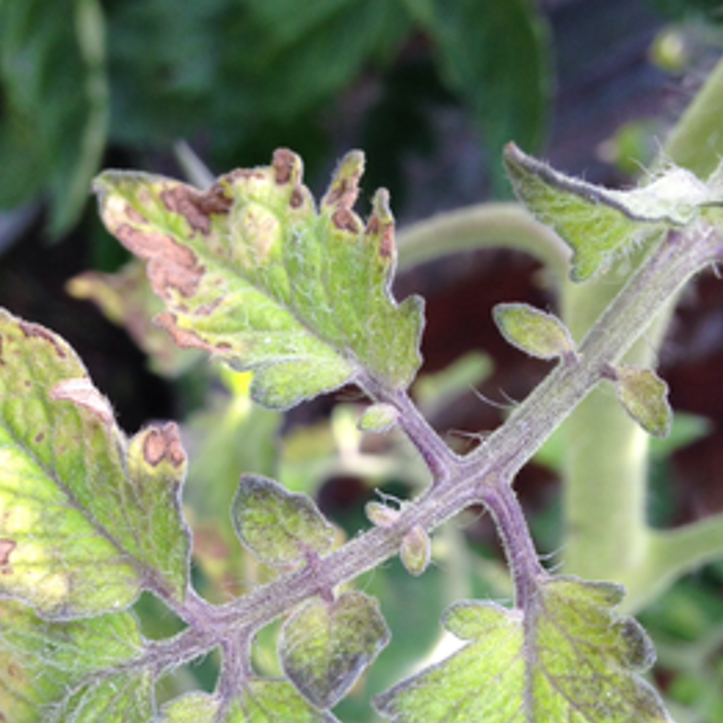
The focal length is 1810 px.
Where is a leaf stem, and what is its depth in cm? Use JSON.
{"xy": [517, 542], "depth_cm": 21.9}
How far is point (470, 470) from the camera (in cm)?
21.3
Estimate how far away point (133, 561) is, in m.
0.234
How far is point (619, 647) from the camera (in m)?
0.218
